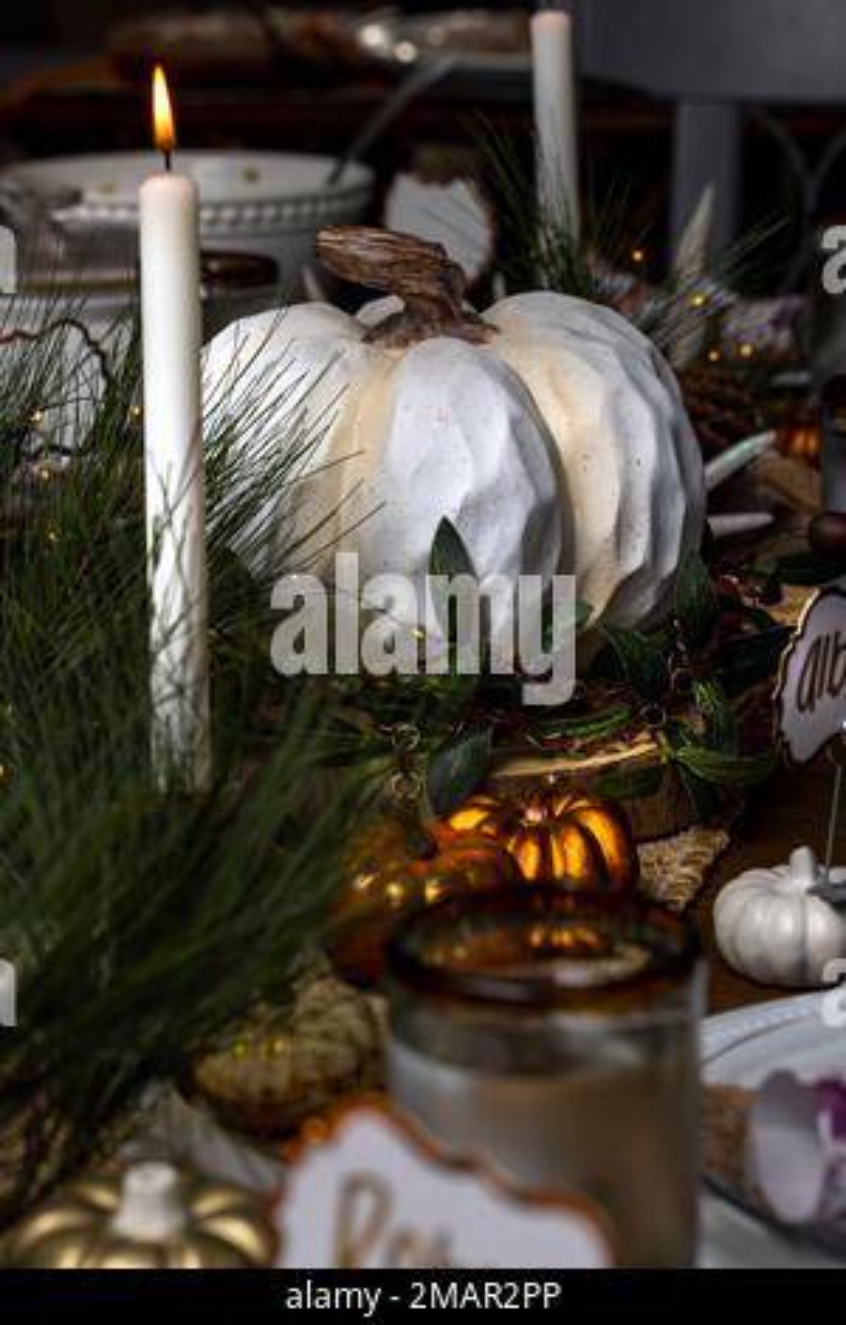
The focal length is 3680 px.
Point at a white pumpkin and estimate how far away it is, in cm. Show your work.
Position in the image: (477, 427)
Opposite edges: (235, 325), (697, 522)
Apparent size = √((697 − 235)² + (522 − 325)²) = 502 px
Actual size ≈ 20.1 cm
Distance = focal length × actual size ÷ apparent size = 3680 × 20.1 ÷ 502 = 147.3 cm
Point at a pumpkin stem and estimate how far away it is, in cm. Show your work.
Position in the image: (404, 280)
Opposite edges: (322, 229), (486, 339)
Apparent size = √((486 − 322)² + (339 − 229)²) = 197 px
Actual size ≈ 7.7 cm
Distance = focal length × actual size ÷ apparent size = 3680 × 7.7 ÷ 197 = 143.8 cm
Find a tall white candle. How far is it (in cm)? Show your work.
Position in the image: (173, 466)
Opposite edges: (156, 71), (184, 782)
Apparent size = √((184 − 156)² + (782 − 71)²) = 712 px
Actual size ≈ 24.2 cm
Distance = focal length × actual size ÷ apparent size = 3680 × 24.2 ÷ 712 = 125.1 cm
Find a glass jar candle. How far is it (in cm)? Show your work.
Position in the image: (559, 1050)
Opposite edges: (441, 903), (695, 1253)
Apparent size = √((695 − 441)² + (1253 − 903)²) = 432 px
Actual size ≈ 12.3 cm
Distance = focal length × actual size ÷ apparent size = 3680 × 12.3 ÷ 432 = 104.8 cm
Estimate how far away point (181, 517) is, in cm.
126.2
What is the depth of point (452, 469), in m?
1.428
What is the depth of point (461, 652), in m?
1.425
